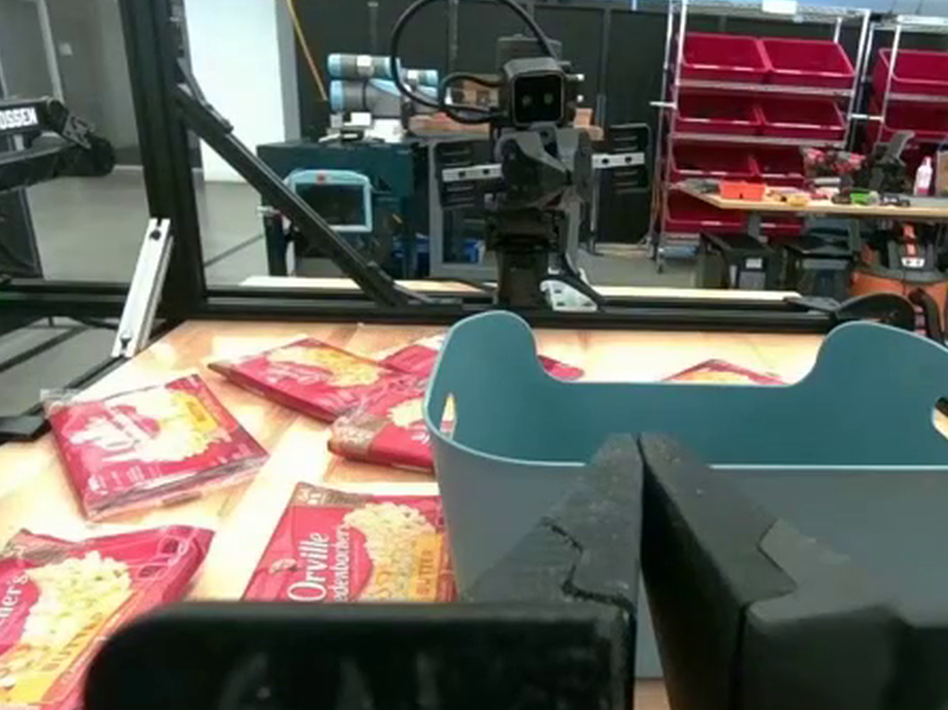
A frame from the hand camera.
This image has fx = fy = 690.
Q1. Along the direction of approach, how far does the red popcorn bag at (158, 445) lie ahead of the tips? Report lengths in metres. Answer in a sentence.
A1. Along the tool axis, the red popcorn bag at (158, 445) sits beyond the tool tip by 0.302m.

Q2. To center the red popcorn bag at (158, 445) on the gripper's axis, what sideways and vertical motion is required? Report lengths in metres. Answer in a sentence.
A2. To line the gripper up with the red popcorn bag at (158, 445) in its own frame, it should move 0.278m to the left and 0.166m down.

